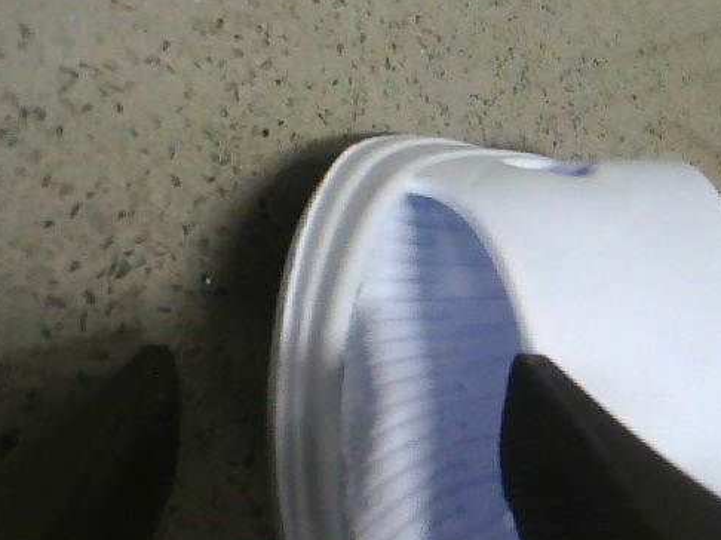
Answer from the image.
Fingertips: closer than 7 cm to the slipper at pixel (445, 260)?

yes

